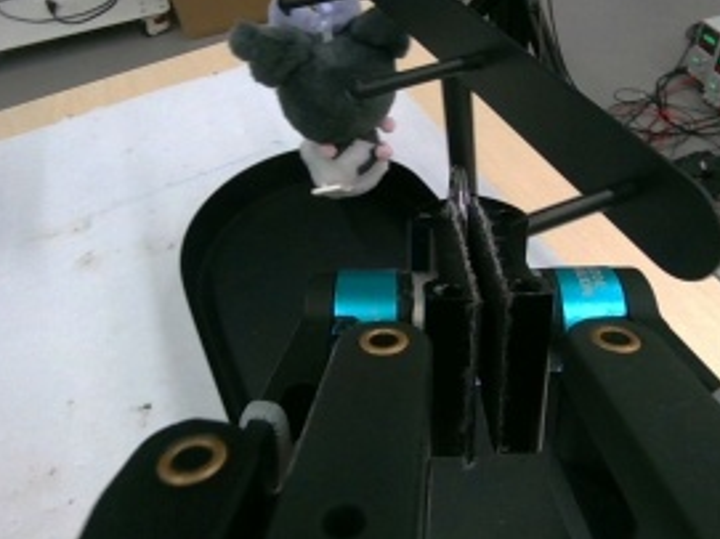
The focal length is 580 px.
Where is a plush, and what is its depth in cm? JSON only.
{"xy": [306, 62], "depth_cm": 28.4}
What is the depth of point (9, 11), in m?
1.870
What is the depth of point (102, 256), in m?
0.380
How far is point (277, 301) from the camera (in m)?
0.345
